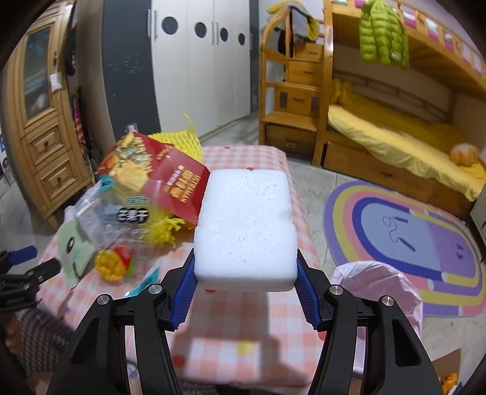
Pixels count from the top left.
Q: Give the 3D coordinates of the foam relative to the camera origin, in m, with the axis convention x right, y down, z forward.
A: (0.001, 0.013, 0.114)
